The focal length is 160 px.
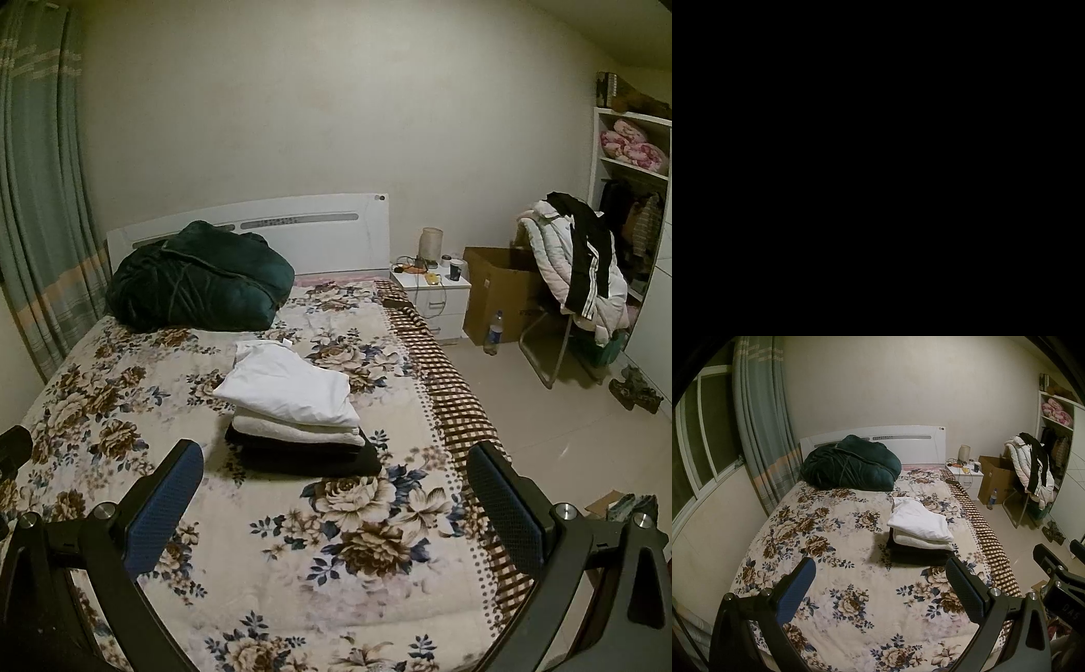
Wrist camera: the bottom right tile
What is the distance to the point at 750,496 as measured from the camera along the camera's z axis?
112.5 centimetres

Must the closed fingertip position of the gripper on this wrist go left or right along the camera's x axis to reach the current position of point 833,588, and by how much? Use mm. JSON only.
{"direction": "left", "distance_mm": 223}

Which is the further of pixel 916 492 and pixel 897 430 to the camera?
pixel 897 430

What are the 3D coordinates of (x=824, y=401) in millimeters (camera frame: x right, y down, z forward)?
(-643, -1260, 1427)

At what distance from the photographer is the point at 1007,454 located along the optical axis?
4.967ft

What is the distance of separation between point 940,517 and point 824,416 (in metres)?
1.68

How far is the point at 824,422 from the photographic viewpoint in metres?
1.58

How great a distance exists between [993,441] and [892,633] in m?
2.41

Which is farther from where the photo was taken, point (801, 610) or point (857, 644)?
point (801, 610)

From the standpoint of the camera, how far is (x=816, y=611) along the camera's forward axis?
1.928 ft

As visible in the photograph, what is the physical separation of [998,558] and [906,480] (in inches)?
42.84

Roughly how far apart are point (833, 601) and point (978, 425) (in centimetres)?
231.6

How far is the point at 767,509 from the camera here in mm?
1325

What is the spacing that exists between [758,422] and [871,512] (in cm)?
139.1

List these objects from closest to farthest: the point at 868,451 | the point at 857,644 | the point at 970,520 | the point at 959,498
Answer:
the point at 857,644
the point at 970,520
the point at 959,498
the point at 868,451

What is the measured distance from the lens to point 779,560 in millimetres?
806

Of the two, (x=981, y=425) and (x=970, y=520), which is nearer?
(x=970, y=520)

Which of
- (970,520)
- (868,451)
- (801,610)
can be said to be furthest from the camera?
(868,451)

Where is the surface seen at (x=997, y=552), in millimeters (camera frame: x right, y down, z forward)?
(713, 245, 746)

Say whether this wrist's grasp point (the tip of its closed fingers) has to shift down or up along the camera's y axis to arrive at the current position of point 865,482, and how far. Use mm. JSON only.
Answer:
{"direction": "up", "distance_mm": 281}

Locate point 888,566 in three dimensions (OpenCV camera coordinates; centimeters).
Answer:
(4.3, 28.1, 77.7)

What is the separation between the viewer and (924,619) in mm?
550

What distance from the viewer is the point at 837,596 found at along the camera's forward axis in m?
0.66

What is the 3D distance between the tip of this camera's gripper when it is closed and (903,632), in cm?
61.9

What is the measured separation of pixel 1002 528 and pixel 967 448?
1124 millimetres

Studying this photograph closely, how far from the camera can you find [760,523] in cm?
126.1

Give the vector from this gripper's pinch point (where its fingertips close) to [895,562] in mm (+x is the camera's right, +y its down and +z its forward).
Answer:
(83, 229, 665)
